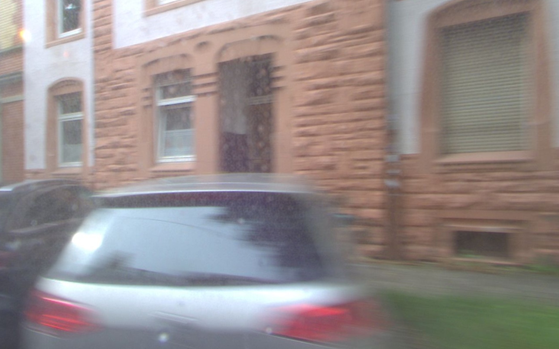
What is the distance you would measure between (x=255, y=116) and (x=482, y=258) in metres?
5.24

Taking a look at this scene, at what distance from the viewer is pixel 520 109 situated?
6.76 metres

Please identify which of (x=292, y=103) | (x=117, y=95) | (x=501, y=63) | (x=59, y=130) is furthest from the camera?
(x=59, y=130)

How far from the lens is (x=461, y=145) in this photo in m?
7.08

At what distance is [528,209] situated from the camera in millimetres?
6488

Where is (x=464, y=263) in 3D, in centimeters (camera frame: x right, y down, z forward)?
(276, 129, 681)

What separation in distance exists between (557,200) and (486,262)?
1.23 m

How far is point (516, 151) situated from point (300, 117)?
3319 mm

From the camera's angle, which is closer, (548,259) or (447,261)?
(548,259)

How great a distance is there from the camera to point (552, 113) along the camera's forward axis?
6.43 metres

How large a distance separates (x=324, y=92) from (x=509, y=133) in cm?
282

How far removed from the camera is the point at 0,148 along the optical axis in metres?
12.0

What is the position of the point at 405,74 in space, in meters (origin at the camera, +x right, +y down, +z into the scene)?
(2.01, -1.56, 7.23)

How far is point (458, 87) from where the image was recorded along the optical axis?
7091 millimetres

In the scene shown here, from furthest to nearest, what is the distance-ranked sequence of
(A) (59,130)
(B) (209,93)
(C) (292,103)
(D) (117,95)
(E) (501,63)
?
1. (A) (59,130)
2. (D) (117,95)
3. (B) (209,93)
4. (C) (292,103)
5. (E) (501,63)

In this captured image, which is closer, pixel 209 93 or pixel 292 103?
pixel 292 103

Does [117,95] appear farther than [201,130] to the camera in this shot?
Yes

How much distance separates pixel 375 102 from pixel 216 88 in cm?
317

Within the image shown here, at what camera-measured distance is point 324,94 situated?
7488 mm

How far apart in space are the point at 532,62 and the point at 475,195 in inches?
77.5

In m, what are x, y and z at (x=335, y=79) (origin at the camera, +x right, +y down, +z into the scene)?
(0.92, -1.55, 7.45)

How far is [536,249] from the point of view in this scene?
21.2 ft

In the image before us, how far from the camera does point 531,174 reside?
21.3 feet
